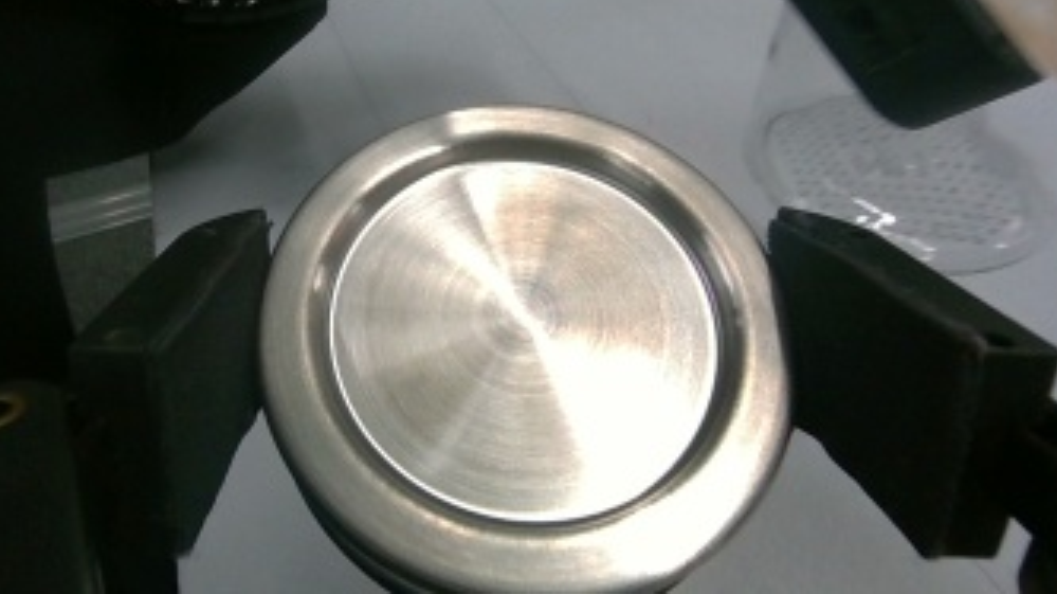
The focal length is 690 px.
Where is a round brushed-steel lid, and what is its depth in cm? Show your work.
Pixel: (525, 376)
Edge pixels: (265, 349), (782, 349)
Span in the image = 782 - 265 = 517 px
True span: about 5.8 cm
Distance from the camera = focal length * true span / span in the image = 690 * 5.8 / 517 = 7.7 cm
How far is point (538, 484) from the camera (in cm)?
7.1
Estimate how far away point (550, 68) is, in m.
0.357
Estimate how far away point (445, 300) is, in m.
0.083
